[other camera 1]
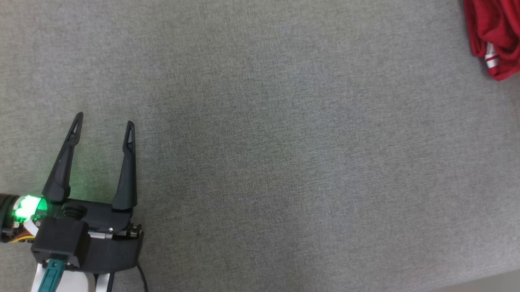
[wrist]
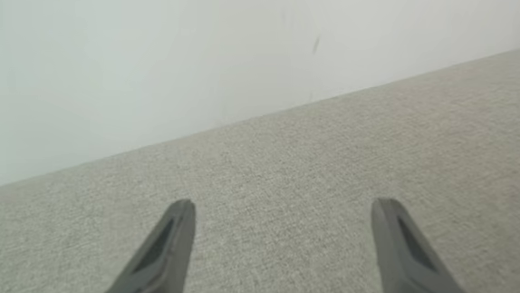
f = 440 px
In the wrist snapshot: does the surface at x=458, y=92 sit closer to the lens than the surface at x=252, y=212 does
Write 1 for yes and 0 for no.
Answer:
0
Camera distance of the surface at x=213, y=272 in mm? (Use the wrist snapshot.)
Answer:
164 millimeters
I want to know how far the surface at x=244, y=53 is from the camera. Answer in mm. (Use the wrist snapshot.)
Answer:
489 millimeters
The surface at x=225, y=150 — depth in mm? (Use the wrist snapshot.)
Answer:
264 millimeters
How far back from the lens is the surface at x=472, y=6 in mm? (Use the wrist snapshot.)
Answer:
552 millimeters
